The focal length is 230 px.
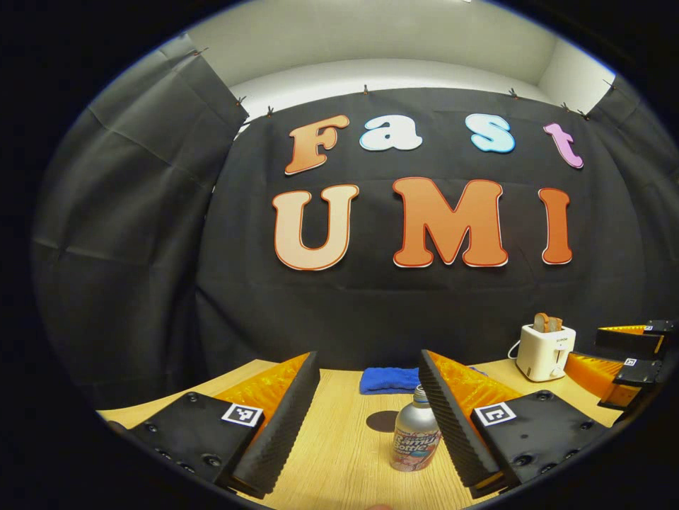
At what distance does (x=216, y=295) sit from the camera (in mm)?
795

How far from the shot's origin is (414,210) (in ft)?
2.092

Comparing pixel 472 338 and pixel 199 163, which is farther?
pixel 199 163

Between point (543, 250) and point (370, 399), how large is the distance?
81.8 centimetres

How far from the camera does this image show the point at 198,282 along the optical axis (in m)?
0.805

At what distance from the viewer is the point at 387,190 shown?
67.8 cm

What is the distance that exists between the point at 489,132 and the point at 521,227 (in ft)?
1.460

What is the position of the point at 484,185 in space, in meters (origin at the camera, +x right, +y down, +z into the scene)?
(0.473, -0.266, 0.604)

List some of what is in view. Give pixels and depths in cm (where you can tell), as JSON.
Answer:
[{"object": "silver water bottle", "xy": [416, 432]}, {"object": "wooden table", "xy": [335, 453]}, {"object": "folded blue cloth", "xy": [389, 379], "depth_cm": 53.6}, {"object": "dark round coaster", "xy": [382, 422], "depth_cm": 37.5}, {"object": "white toaster", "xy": [545, 351]}]

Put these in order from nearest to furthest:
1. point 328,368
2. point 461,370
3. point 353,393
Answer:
point 461,370
point 353,393
point 328,368

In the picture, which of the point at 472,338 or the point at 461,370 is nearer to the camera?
the point at 461,370

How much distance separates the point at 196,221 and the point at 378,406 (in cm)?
99.5

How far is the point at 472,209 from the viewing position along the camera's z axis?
60.7 centimetres

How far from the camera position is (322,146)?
781mm

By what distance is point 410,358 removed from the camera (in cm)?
63.3

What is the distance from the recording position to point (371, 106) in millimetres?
737

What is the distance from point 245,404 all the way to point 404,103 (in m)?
1.033

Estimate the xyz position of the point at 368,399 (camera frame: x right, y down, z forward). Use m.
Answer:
(0.068, 0.445, 0.493)
